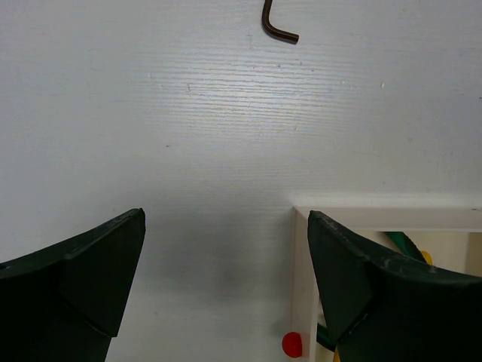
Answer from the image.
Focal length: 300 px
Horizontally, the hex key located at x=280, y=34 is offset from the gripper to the right.
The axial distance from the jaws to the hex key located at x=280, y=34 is 0.169 metres.
